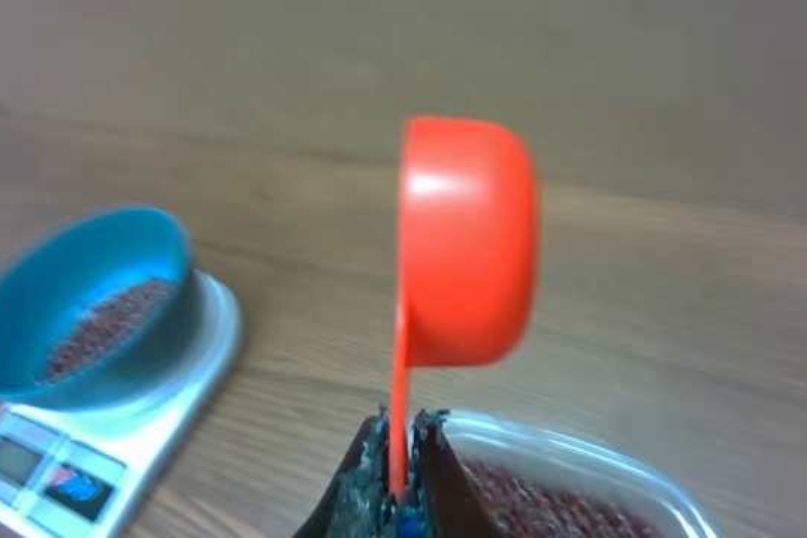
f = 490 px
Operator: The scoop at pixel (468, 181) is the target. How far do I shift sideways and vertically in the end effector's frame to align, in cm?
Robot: The in-plane displacement from the gripper axis to the scoop at pixel (468, 181) amounts to 1.1 cm to the right and 4.7 cm up.
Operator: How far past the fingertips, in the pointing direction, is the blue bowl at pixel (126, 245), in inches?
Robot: Close to 12.2 in.
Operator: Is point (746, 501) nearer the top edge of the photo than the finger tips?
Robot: Nope.
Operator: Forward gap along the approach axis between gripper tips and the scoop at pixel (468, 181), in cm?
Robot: Around 2.1 cm forward.
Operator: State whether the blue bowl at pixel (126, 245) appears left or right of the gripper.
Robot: It's left for the blue bowl at pixel (126, 245).
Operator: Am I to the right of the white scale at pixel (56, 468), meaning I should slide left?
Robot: yep
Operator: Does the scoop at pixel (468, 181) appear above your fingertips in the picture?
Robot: Yep.
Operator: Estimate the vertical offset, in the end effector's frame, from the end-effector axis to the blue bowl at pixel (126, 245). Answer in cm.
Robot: In the gripper frame, the vertical correction needed to align with the blue bowl at pixel (126, 245) is 8.4 cm down.
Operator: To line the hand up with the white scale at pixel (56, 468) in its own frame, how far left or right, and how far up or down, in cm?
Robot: Shift 26.0 cm to the left and 20.7 cm down.
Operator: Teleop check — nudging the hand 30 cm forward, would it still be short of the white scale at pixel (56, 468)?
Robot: nope
